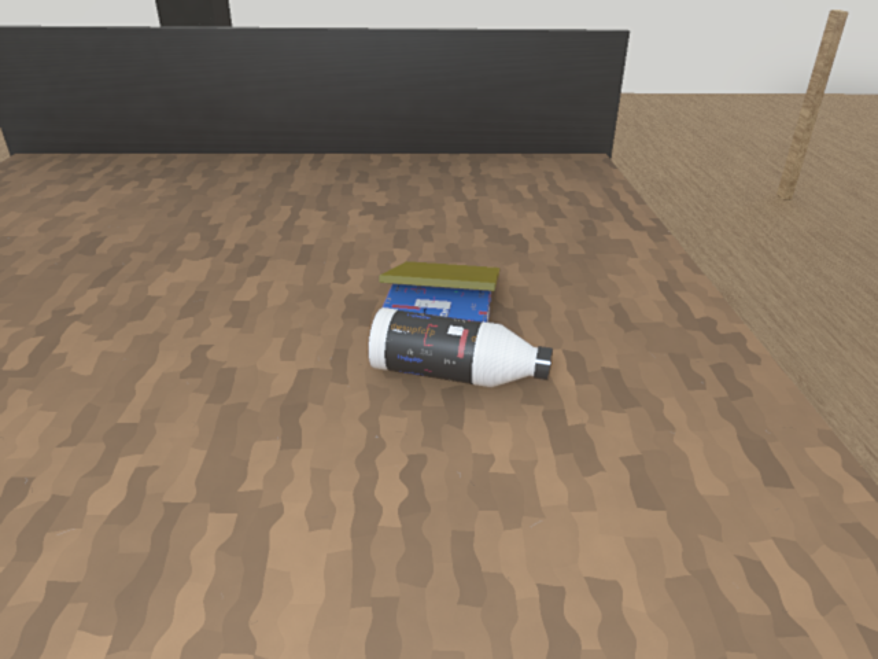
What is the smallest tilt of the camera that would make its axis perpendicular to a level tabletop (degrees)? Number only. 58
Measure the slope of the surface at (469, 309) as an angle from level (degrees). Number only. 0
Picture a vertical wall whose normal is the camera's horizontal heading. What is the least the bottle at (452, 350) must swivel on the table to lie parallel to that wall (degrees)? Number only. 15
